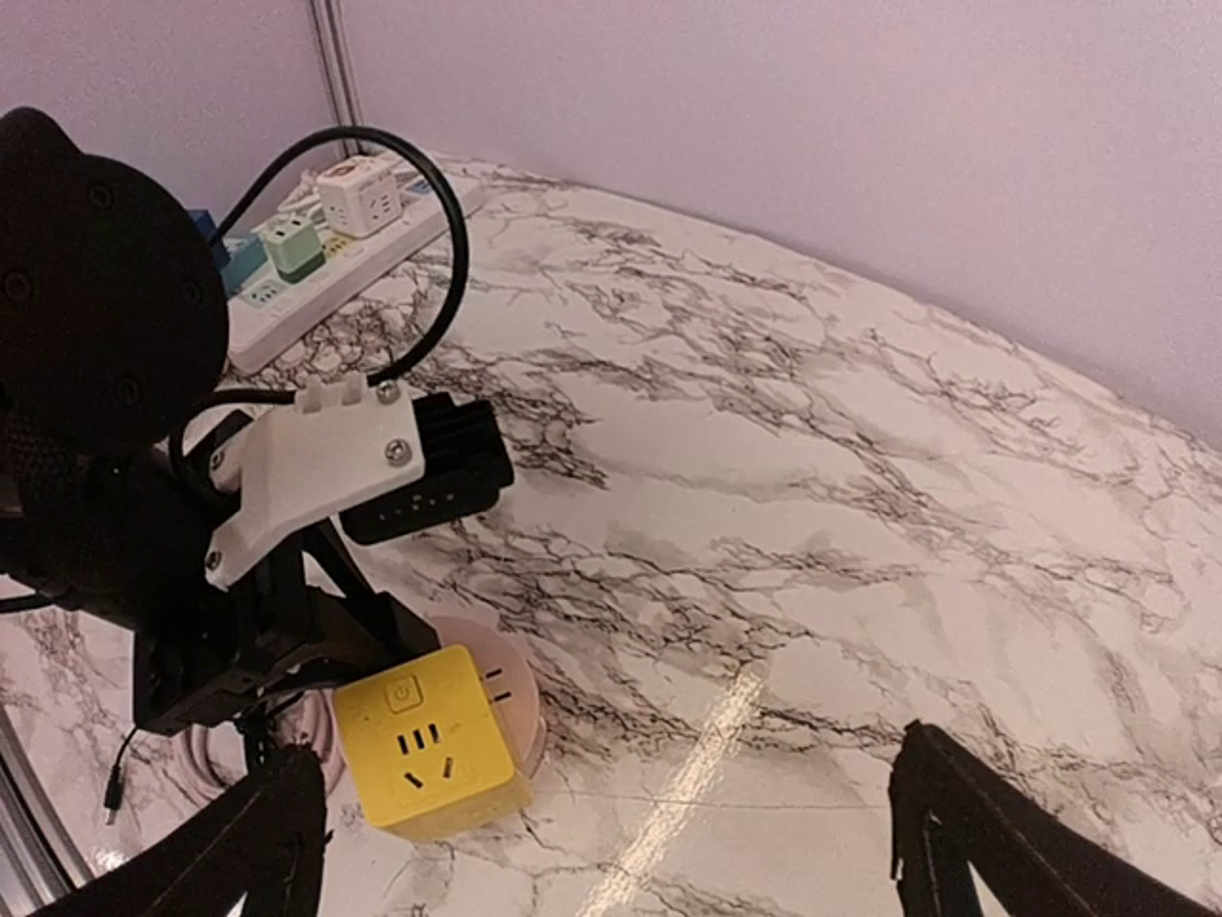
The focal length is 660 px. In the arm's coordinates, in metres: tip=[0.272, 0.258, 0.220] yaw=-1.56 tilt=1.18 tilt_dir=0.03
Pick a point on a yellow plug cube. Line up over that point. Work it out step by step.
Yellow plug cube: at (430, 759)
Spot straight below the gripper: (616, 885)
Error right in the image ≈ -0.065 m
Error up in the image ≈ 0.038 m
Image right, in the arm's axes = (cos(yaw), sin(yaw)) = (cos(-1.56), sin(-1.56)) = (0.011, -1.000)
Image up, in the arm's axes = (-sin(yaw), cos(yaw)) = (1.000, 0.011)
Move = error right · image right + error up · image up = -0.065 · (0.011, -1.000) + 0.038 · (1.000, 0.011) = (0.037, 0.065) m
New position = tip + move = (0.272, 0.258) + (0.037, 0.065) = (0.309, 0.323) m
Length of the move = √(0.037² + 0.065²) = 0.075 m
Lined up to begin with (within 0.02 m)? 0.075 ≥ 0.02, so no
